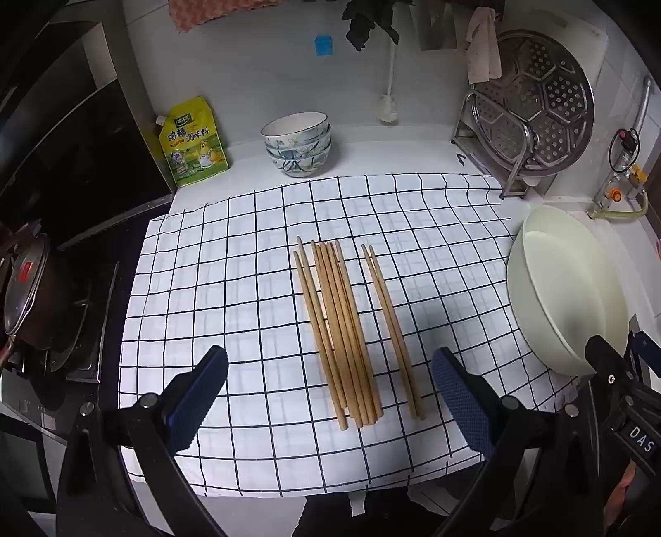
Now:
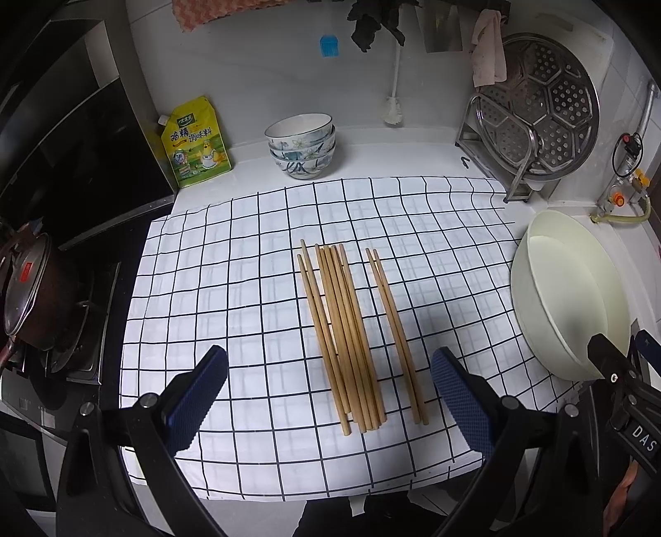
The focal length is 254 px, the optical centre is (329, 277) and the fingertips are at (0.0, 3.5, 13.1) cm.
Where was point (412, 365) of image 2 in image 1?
[408, 360]
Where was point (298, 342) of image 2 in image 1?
[294, 337]
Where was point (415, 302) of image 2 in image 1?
[411, 297]
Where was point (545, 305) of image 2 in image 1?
[541, 300]
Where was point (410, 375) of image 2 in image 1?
[406, 370]
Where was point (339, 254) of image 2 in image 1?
[335, 251]
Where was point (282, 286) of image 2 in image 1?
[278, 282]
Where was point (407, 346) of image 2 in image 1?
[403, 341]
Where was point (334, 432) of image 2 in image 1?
[330, 427]
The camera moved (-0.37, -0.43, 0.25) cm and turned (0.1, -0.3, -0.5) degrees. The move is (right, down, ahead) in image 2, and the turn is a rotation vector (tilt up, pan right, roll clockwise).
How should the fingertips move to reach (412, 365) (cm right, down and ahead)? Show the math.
In image 1: (408, 360)
Lens distortion: small
With the camera's turn undone = (408, 360) rotated by (-0.1, 0.3, 0.5) degrees = (409, 361)
Shift in y = 361 − 365 = -4 px, too small to triangulate
Estimated depth ≈ 26.6 cm
Right of the camera ≈ 9.4 cm
Down from the camera ≈ 10.1 cm
Offset = (right, down, depth) − fingertips = (9.4, 10.1, 26.6) − (0.0, 3.5, 13.1) = (9.4, 6.6, 13.5) cm
Between the fingers? no
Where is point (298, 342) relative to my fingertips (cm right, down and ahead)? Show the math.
In image 1: (294, 337)
Lens distortion: small
With the camera's turn undone = (294, 337) rotated by (-0.1, 0.3, 0.5) degrees = (295, 337)
Shift in y = 337 − 342 = -5 px, too small to triangulate
Estimated depth ≈ 28.5 cm
Right of the camera ≈ -3.7 cm
Down from the camera ≈ 7.5 cm
Offset = (right, down, depth) − fingertips = (-3.7, 7.5, 28.5) − (0.0, 3.5, 13.1) = (-3.7, 4.0, 15.4) cm
Between the fingers? no
